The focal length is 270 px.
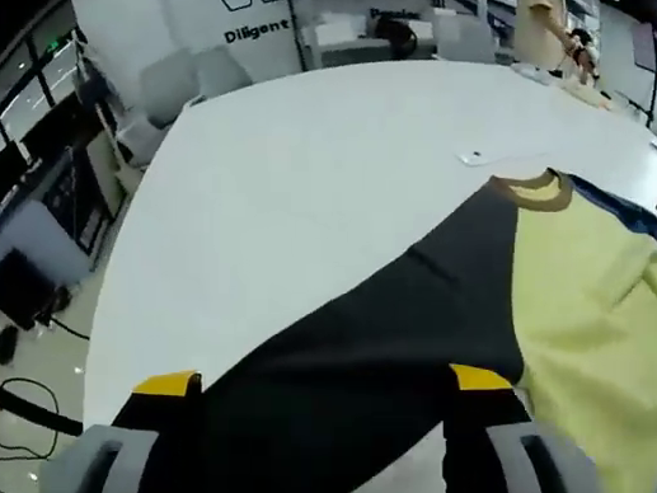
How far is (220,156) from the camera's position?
0.370 metres

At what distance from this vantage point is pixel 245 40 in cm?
165.7

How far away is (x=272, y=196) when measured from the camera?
0.924 ft

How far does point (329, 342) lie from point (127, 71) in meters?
2.187

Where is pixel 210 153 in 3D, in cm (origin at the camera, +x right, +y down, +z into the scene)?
(-18.9, -15.2, 38.7)

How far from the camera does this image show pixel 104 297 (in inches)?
8.52

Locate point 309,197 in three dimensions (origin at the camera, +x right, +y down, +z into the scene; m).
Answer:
(-0.019, -0.050, 0.273)

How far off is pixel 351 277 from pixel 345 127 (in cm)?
26.2

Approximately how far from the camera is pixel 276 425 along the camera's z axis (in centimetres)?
13.4

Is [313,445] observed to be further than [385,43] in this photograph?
No

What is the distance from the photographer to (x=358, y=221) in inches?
9.49

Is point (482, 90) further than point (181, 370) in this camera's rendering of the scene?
Yes

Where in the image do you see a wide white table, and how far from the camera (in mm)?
[324, 177], 294 mm

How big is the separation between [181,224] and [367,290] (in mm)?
221

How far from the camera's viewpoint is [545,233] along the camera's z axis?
19.9 centimetres

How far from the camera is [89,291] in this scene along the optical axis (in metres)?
1.225

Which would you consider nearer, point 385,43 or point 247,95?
point 247,95

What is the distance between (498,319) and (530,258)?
74mm
